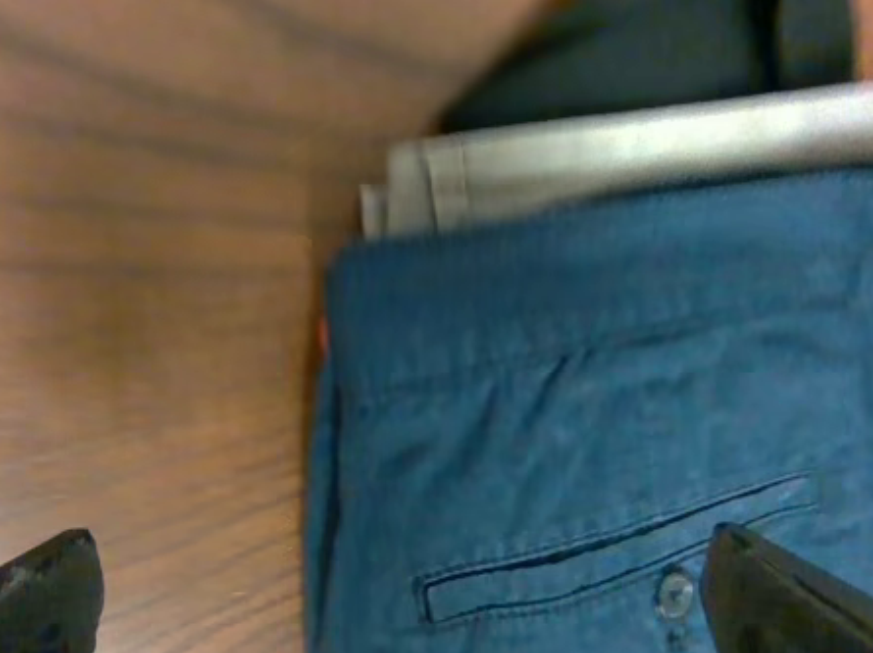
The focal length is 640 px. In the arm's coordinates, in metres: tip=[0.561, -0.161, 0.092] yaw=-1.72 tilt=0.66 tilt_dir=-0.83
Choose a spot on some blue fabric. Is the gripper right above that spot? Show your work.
Blue fabric: pixel (644, 367)
Spot straight below the gripper: (247, 488)
Gap right in the image ≈ 0.107 m
Gap up in the image ≈ 0.036 m
Image right, in the arm's axes = (cos(yaw), sin(yaw)) = (cos(-1.72), sin(-1.72)) = (-0.149, -0.989)
Image up, in the arm's axes = (-sin(yaw), cos(yaw)) = (0.989, -0.149)
Move = gap right × image right + gap up × image up = 0.107 × (-0.149, -0.989) + 0.036 × (0.989, -0.149) = (0.020, -0.111) m
New position = tip + move = (0.561, -0.161) + (0.020, -0.111) = (0.581, -0.272) m
Distance to move = √(0.020² + (-0.111)²) = 0.113 m
Lined up (within 0.02 m)? 0.113 ≥ 0.02, so no
